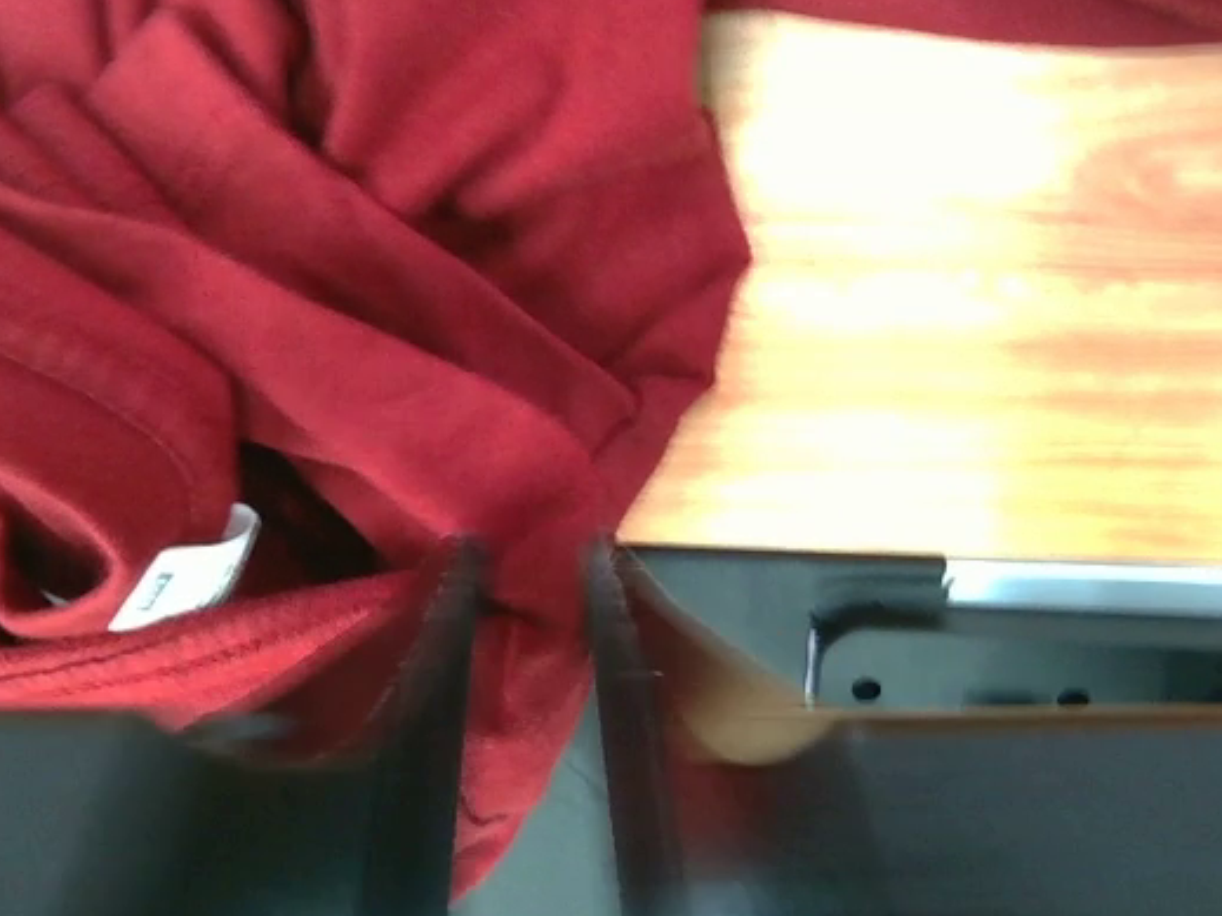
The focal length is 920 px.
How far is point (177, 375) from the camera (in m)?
0.147
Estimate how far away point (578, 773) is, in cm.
21.8
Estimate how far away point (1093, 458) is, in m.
0.172
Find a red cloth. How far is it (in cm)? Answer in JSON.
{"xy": [387, 239], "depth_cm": 15.3}
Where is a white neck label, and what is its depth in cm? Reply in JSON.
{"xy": [184, 571], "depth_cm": 15.1}
